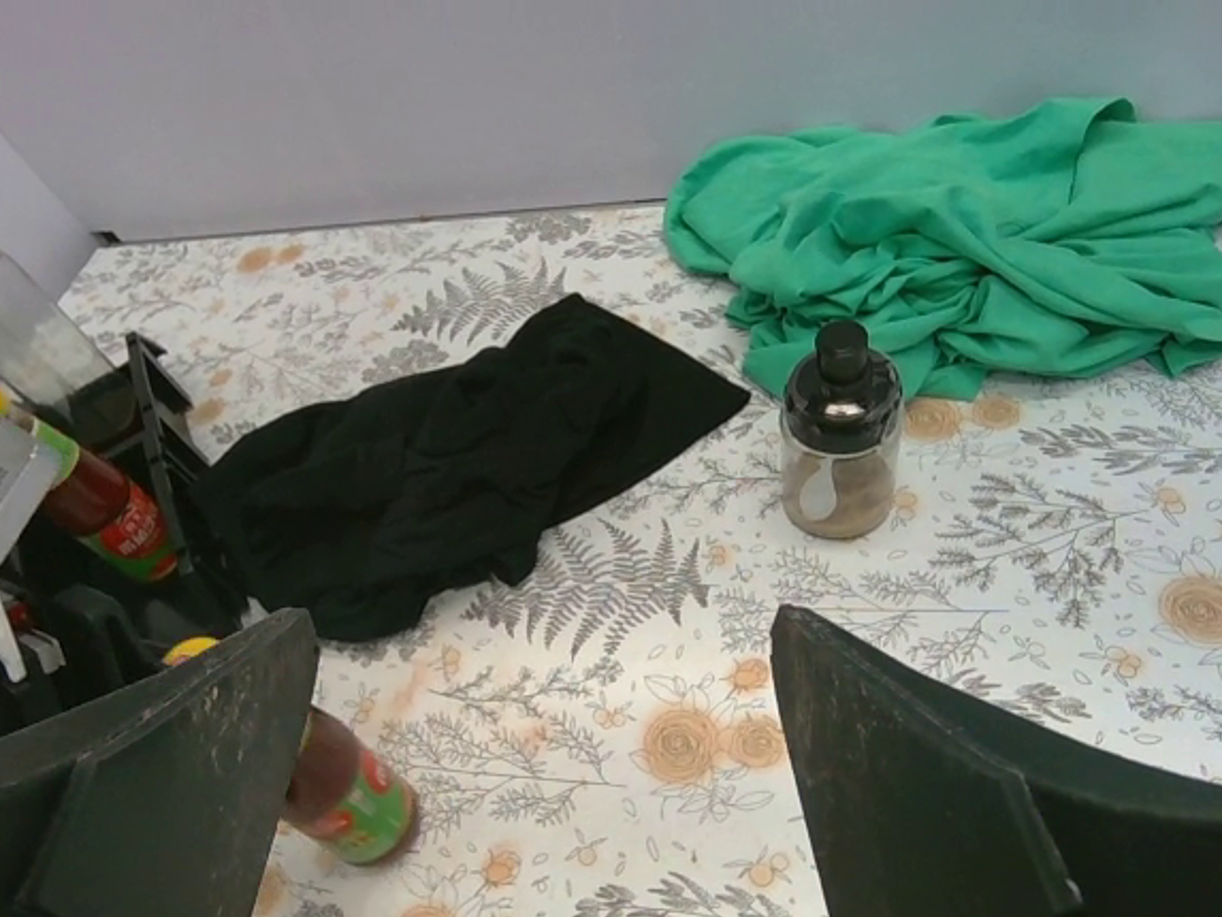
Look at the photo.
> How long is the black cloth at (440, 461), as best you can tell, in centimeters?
Roughly 36.0 cm.
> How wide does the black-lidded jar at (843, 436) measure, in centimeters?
Roughly 6.0 cm.
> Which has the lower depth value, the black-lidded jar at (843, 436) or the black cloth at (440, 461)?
The black-lidded jar.
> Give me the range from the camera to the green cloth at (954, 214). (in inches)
Roughly 19.9 in.
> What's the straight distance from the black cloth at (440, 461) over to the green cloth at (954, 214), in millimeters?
Roughly 349 mm.
